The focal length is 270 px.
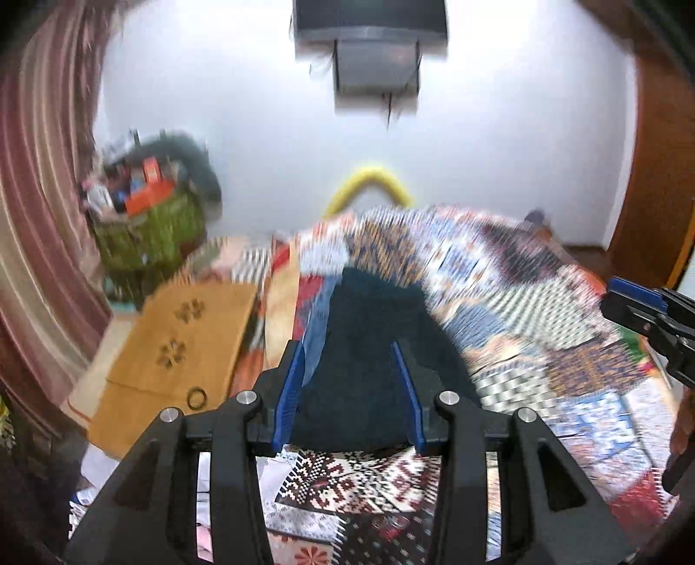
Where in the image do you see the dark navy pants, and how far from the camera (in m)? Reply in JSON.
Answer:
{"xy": [369, 347], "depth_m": 0.417}

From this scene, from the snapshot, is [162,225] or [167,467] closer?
[167,467]

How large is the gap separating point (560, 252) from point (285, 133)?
1294 mm

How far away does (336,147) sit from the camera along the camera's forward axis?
1250mm

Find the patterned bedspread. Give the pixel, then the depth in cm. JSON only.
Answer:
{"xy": [542, 347], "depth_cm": 36.7}

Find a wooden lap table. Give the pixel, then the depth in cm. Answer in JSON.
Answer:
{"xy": [173, 347], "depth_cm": 47.9}

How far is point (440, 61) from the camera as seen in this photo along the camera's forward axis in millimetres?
938

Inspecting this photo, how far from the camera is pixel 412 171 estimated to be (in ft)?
4.350

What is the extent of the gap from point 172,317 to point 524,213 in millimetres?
1918

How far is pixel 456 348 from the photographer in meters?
0.409

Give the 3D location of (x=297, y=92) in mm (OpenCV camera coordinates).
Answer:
(-248, -917, 1060)

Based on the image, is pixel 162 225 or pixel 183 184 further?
pixel 183 184

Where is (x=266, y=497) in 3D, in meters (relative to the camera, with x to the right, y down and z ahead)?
(-0.105, 0.281, 0.247)

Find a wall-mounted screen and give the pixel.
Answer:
(369, 26)

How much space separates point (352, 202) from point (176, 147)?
100.1cm

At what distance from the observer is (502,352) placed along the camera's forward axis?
356 mm

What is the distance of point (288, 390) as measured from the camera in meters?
0.086

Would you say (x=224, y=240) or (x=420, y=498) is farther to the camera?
(x=224, y=240)

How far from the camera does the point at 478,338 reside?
1.324 feet

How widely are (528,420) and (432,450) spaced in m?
0.033

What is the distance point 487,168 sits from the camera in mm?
1293
